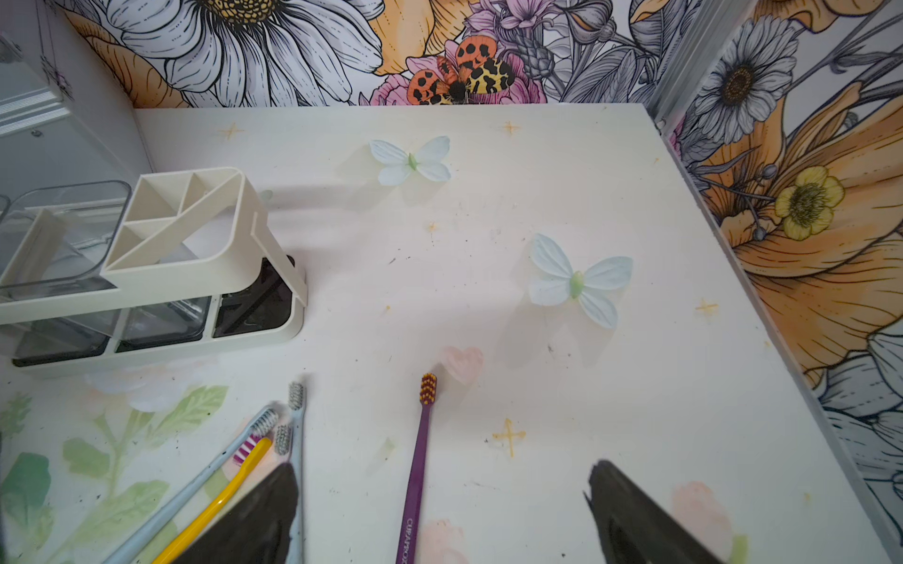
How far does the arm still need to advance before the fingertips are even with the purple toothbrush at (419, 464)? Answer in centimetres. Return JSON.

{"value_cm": 9.9}

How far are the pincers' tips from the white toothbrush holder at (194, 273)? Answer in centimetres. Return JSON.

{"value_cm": 19.5}

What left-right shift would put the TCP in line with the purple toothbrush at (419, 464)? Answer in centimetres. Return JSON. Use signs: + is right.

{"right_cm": -1.9}

